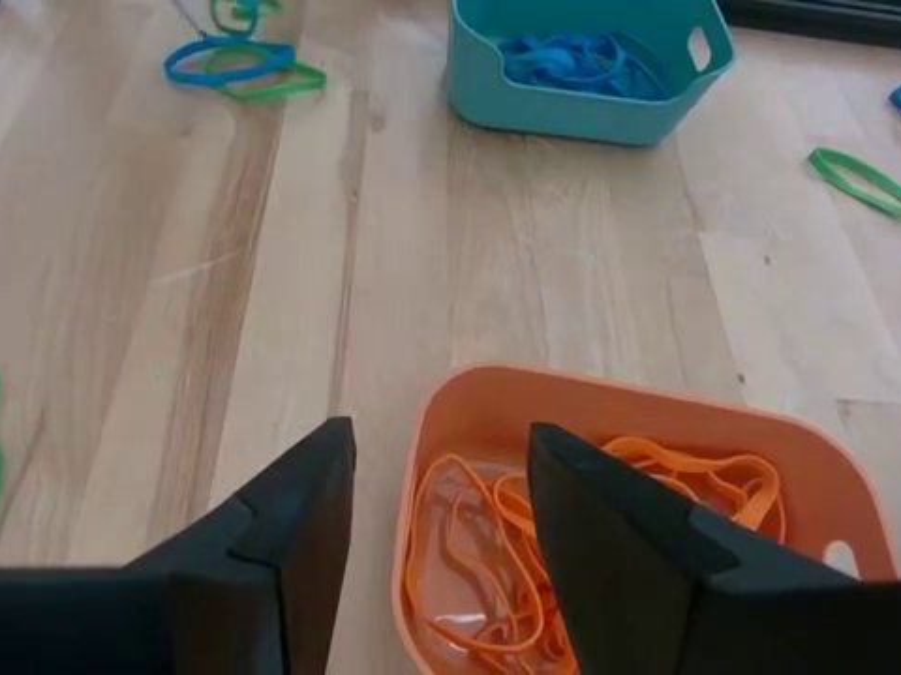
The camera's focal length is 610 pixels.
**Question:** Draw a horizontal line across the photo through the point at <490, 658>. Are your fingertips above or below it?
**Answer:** above

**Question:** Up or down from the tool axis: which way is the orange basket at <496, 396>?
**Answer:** down

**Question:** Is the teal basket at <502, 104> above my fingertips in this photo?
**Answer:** yes

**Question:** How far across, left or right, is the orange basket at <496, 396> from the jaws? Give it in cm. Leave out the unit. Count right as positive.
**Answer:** 2.7

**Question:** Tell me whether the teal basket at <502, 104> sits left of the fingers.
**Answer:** no

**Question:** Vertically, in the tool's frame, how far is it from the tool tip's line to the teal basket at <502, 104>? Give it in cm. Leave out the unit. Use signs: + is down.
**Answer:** -6.1

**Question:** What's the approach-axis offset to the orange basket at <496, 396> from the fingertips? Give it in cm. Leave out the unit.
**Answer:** 10.0

